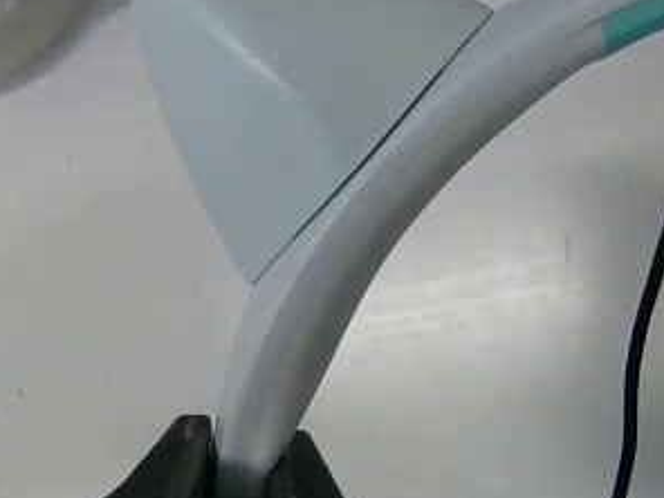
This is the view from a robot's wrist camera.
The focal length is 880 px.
Okay, the spot at (490, 218) versus the spot at (185, 122): which one's closer to the camera?

Looks like the spot at (185, 122).

depth of the spot at (485, 362)
Use mm. A rough figure will do.

Maybe 308 millimetres.

How far away from the viewer does the spot at (360, 45) sit? Use mm. A rough figure will do.

121 millimetres.

Tell me the distance from the viewpoint to the spot at (429, 3). Use mm. A rough figure will do.

The depth is 125 millimetres.

Quick one: depth of the spot at (297, 312)? Use mm. A rough figure will do.

Looks like 120 millimetres.

